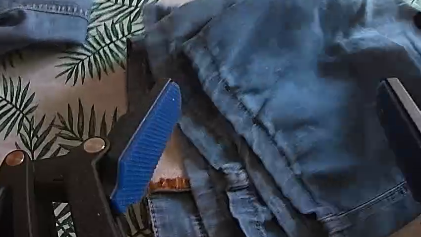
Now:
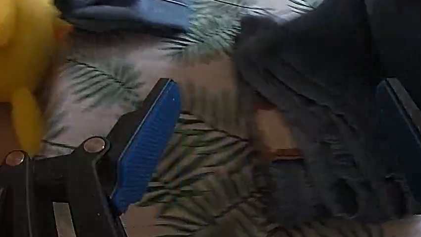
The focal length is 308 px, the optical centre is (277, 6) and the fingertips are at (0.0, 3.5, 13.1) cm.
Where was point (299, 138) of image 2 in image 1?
[189, 165]
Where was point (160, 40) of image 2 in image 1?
[57, 57]
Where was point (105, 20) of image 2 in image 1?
out of view
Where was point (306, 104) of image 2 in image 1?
[209, 121]
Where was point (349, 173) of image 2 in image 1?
[249, 208]
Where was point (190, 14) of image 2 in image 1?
[89, 23]
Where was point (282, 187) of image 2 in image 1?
[163, 224]
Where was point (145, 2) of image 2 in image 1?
[33, 18]
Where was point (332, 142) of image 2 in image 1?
[233, 170]
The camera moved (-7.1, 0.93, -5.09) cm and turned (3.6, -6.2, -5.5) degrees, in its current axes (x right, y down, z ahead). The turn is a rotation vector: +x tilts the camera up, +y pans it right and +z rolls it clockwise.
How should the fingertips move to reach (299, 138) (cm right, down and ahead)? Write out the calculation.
Match in image 1: (189, 165)
Lens distortion: too large to triangulate
Depth by eye: about 23.5 cm
Right of the camera: about 1.9 cm
Down from the camera: about 10.7 cm
Offset = (right, down, depth) - fingertips = (1.9, 10.7, 23.5) - (0.0, 3.5, 13.1) = (1.9, 7.2, 10.4) cm
Between the fingers? no
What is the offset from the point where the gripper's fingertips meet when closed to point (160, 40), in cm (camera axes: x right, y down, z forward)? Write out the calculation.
Match in image 1: (57, 57)
Lens distortion: too large to triangulate
Depth by eye: about 32.0 cm
Right of the camera: about -12.8 cm
Down from the camera: about 3.7 cm
Offset = (right, down, depth) - fingertips = (-12.8, 3.7, 32.0) - (0.0, 3.5, 13.1) = (-12.8, 0.2, 18.9) cm
Between the fingers? no
